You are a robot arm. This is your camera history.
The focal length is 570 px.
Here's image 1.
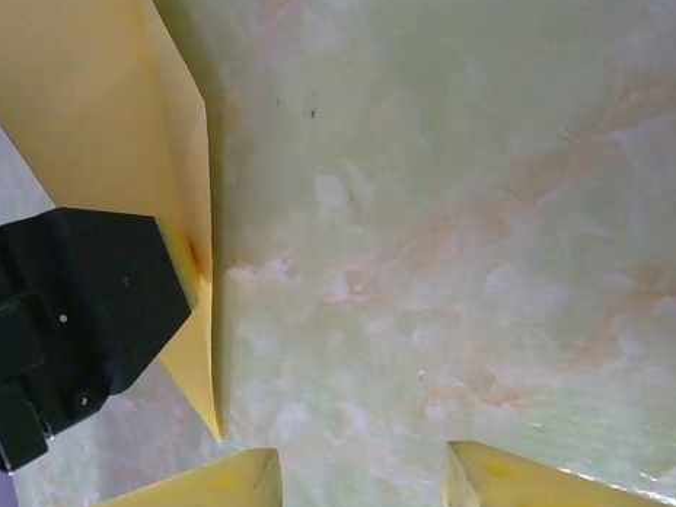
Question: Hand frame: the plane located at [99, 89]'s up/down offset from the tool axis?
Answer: Up 3.7 cm.

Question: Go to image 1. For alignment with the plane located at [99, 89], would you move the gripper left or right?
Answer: Left.

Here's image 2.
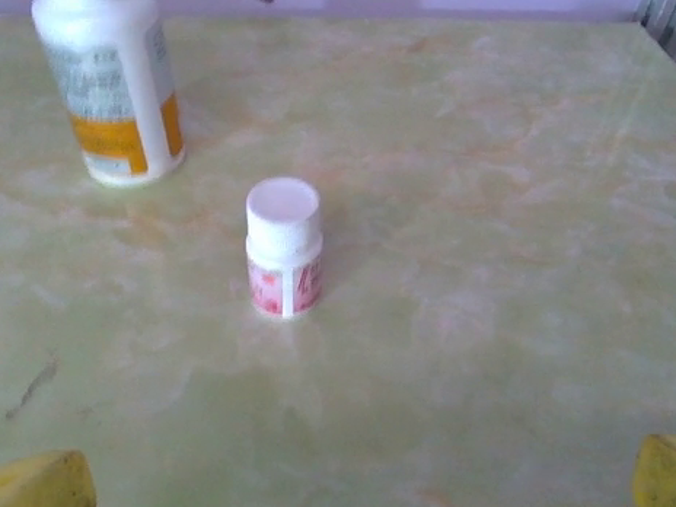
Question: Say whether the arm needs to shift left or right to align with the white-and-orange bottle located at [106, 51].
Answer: Left.

